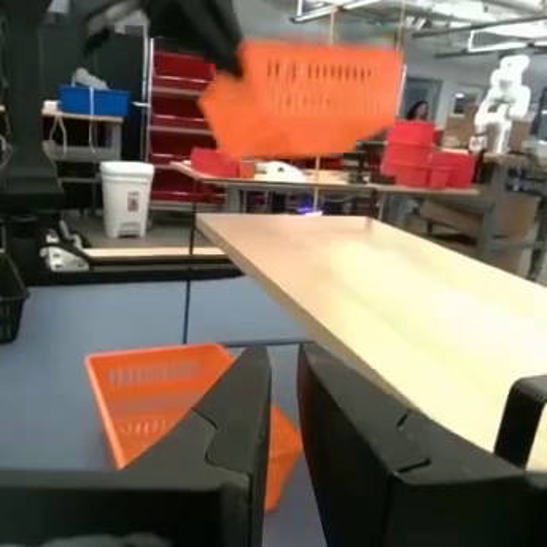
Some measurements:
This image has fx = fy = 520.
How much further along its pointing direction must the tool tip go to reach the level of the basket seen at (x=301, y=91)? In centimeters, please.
32.6

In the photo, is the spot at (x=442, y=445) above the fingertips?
no

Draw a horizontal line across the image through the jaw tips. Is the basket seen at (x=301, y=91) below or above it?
above

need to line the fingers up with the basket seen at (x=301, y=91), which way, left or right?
right

